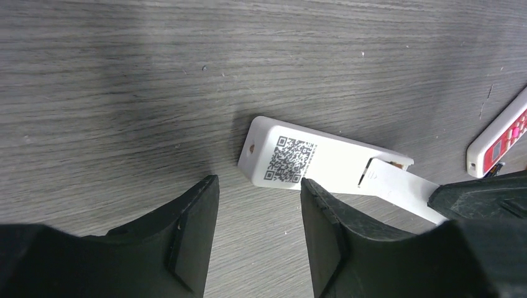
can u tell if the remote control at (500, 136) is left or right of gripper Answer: right
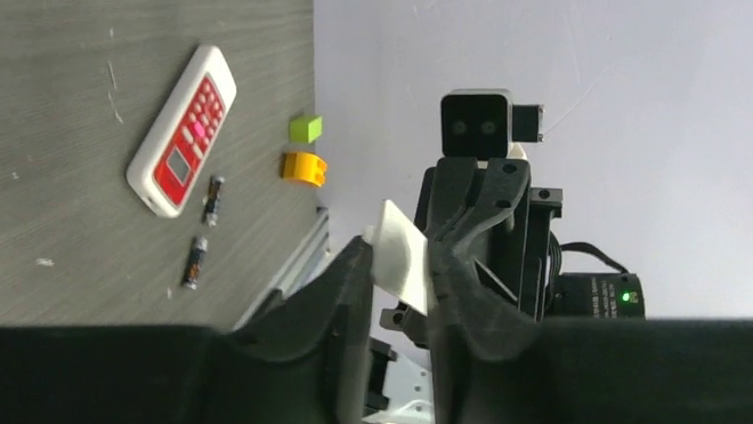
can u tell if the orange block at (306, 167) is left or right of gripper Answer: left
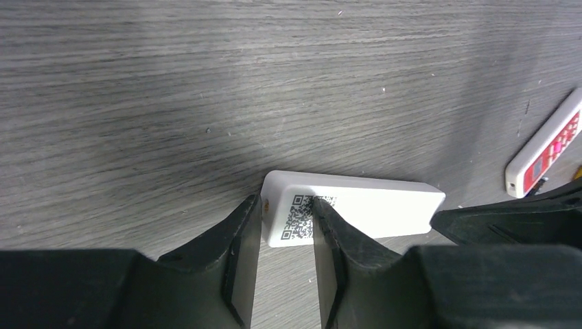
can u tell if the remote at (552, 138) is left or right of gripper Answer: right
